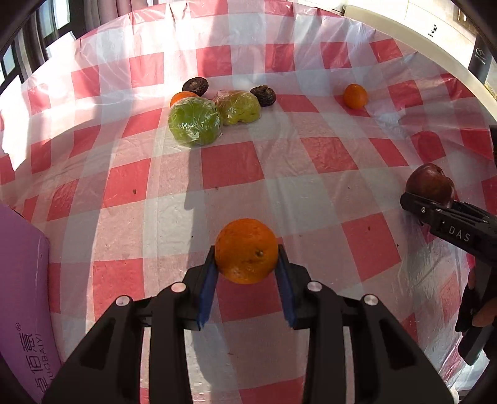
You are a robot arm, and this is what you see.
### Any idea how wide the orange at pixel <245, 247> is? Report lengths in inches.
Looks like 1.4 in.

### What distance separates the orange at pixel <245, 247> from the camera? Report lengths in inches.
I'd estimate 3.8 in.

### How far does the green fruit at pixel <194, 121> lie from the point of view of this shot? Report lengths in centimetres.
Roughly 16.9 cm.

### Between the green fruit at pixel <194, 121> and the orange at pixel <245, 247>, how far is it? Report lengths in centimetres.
My estimate is 13.6 cm.

